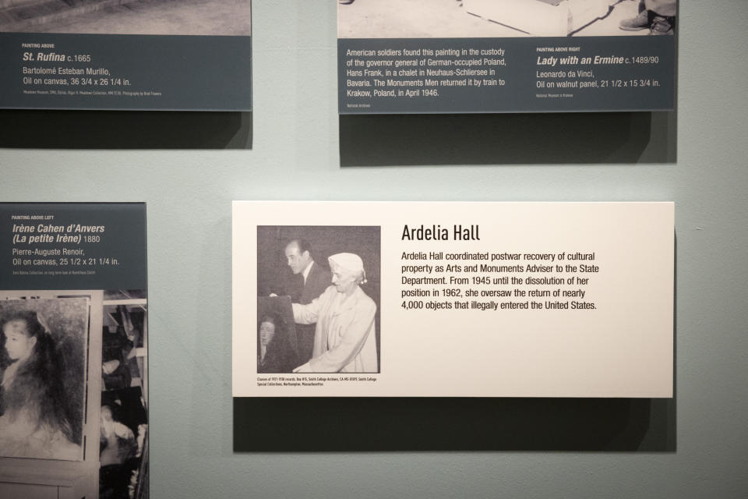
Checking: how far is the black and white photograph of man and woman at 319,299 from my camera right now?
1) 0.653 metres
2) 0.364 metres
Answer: 1
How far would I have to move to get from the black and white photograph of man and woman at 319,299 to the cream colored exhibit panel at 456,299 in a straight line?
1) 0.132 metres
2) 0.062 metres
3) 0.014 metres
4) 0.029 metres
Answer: 1
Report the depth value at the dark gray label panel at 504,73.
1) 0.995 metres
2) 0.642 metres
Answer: 2
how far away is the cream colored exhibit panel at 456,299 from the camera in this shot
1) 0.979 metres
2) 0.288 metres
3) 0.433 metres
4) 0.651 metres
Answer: 4
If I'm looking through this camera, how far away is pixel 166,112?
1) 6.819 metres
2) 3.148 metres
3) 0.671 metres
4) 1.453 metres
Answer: 3
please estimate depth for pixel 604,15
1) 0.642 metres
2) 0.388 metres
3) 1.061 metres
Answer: 1
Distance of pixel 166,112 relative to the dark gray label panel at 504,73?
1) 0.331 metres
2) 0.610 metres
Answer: 1
